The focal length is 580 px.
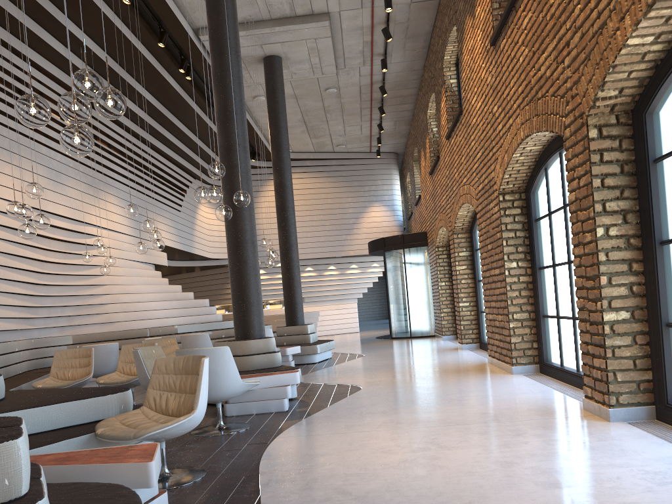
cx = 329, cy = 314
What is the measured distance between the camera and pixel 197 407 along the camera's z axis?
3610mm

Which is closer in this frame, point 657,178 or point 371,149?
point 657,178

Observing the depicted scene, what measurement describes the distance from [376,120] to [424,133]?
9.52 feet

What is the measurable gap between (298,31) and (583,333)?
27.0ft

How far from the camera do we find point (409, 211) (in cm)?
2038

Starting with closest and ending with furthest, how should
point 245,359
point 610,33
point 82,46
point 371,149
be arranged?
point 610,33, point 245,359, point 82,46, point 371,149

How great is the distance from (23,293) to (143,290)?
10.1 ft

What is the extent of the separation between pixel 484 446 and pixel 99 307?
8.94 m

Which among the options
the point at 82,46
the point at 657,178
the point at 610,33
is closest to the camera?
the point at 610,33

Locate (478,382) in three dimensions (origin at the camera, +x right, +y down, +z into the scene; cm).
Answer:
(172, 78, 667)

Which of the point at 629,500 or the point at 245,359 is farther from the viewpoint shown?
the point at 245,359

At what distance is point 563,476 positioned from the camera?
3.09 metres

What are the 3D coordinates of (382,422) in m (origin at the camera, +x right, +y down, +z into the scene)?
(0.45, 0.91, 4.87)

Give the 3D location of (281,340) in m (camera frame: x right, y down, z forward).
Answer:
(-0.93, 0.50, 11.23)

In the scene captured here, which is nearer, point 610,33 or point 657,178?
point 610,33

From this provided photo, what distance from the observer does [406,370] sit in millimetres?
8403

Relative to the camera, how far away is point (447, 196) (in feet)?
37.0

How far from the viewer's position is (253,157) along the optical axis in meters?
17.9

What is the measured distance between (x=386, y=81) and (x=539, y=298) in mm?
8549

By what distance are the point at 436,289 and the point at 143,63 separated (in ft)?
26.5

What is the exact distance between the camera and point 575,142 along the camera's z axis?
443 cm

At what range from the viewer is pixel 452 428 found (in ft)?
14.6

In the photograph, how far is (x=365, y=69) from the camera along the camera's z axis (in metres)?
12.7
